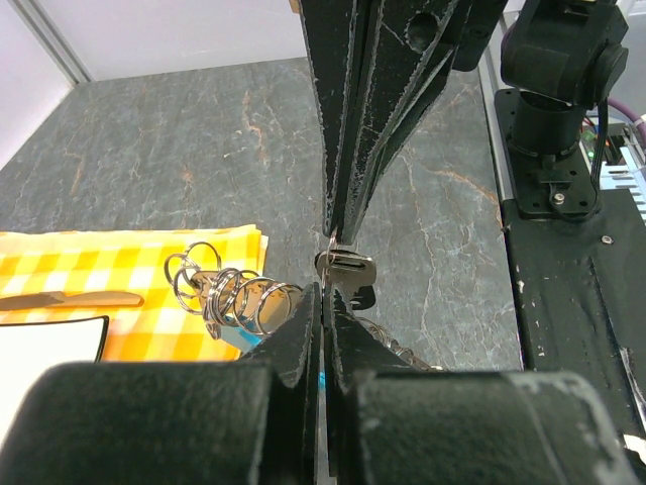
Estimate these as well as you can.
What's the z-distance of the small silver key near (345, 269) from the camera, in millimetres? No need to be exact.
155 millimeters.

What's the z-distance of pixel (65, 189) from the camera, in millimetres? No need to be exact.
535 millimeters.

What's the z-distance of pixel (275, 250) from the camera, in millimetres? No need to be exact.
404 millimeters.

What's the z-distance of pixel (310, 230) from the camera, in millimetres? No need to be exact.
411 millimeters.

What's the z-distance of pixel (318, 251) from the camera, in millimetres? No need to be exact.
393 millimeters.

What's the z-distance of pixel (169, 313) from the camera, in millimetres? No need to be exact.
374 millimeters.

From this vantage point, how far off is pixel (466, 338), in millimetres? No need to be exact.
314 millimeters.

In this picture, how far from the camera is pixel (504, 265), in millimetres? No need to be exact.
347 millimeters.

